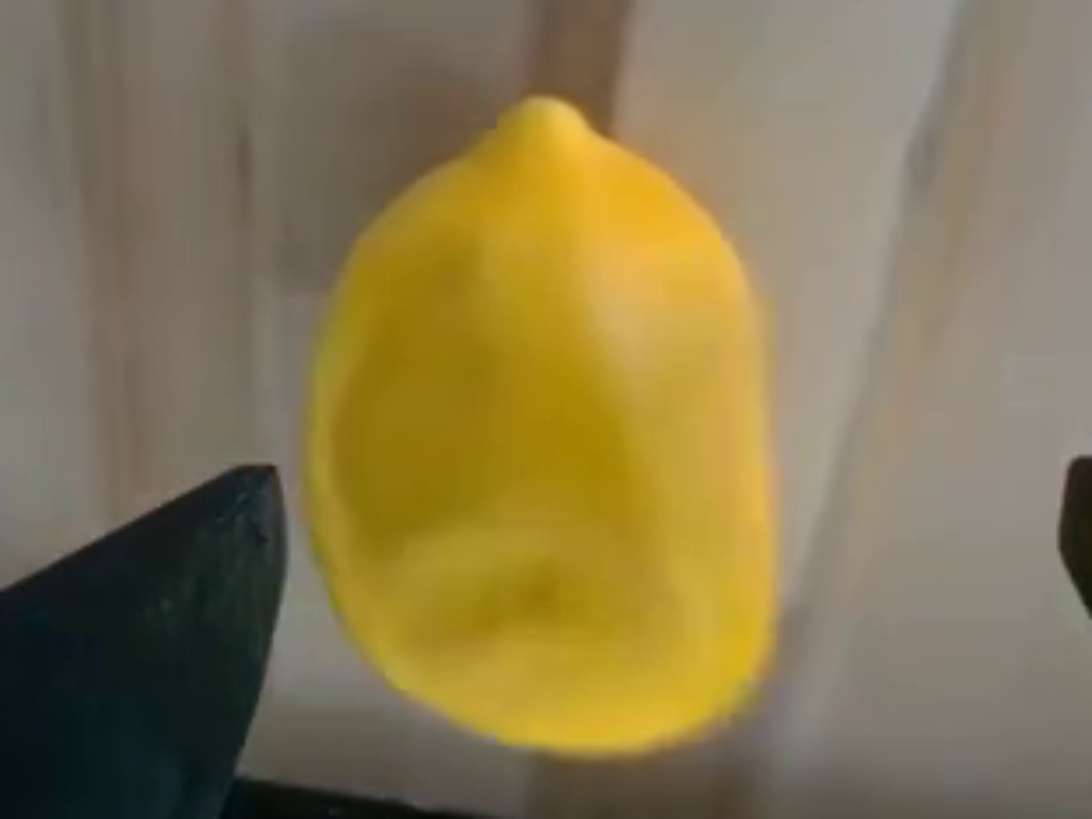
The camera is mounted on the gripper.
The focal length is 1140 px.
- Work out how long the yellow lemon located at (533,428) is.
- 7 centimetres
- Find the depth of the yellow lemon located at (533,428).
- 11 centimetres
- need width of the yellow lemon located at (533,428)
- 5 centimetres
